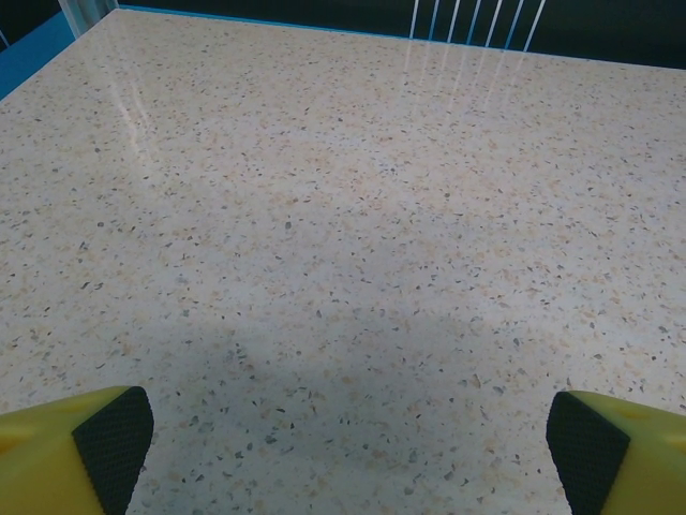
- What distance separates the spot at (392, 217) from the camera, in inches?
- 9.2 in
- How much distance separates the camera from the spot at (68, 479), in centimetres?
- 6.8 cm
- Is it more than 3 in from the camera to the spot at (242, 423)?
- yes
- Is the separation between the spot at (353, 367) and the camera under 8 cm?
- no
